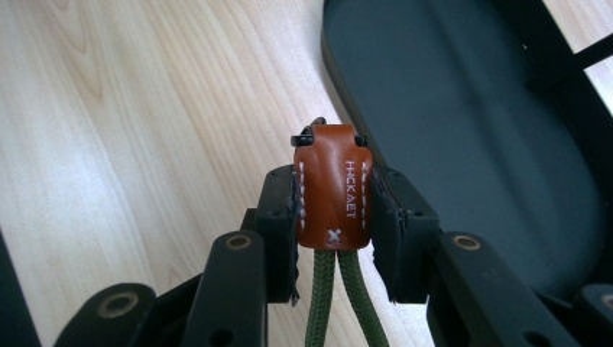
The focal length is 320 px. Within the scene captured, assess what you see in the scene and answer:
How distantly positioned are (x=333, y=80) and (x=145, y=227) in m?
0.176

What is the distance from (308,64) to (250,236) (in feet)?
0.651

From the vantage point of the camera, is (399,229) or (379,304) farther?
(379,304)

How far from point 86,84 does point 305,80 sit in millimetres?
168

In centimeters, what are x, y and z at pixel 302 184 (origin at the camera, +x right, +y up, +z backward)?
(-0.1, -0.3, -9.1)

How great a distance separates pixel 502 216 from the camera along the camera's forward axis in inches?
9.04

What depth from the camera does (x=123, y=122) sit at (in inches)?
9.26

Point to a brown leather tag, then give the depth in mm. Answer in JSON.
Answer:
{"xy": [333, 190], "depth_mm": 89}

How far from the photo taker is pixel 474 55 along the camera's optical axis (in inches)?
9.65

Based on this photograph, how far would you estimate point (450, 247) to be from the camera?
0.066m

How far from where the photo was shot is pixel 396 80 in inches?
9.53

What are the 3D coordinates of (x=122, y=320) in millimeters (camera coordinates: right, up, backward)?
(-30, -24, -51)

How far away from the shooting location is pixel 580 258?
22.7cm

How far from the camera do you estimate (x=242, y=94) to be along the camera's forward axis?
239mm

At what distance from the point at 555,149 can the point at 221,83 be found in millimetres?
259

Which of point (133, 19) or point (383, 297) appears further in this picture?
point (133, 19)

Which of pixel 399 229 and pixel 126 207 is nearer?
pixel 399 229

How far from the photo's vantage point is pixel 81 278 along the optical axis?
22.2cm
